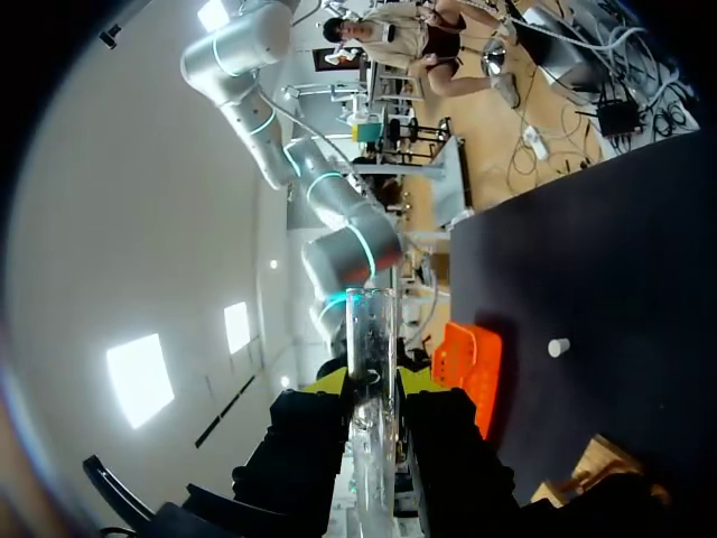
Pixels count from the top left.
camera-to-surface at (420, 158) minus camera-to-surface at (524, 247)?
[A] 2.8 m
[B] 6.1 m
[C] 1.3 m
[A] 2.8 m
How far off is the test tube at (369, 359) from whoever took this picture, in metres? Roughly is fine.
0.1 m
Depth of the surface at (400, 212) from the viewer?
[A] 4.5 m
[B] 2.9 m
[A] 4.5 m
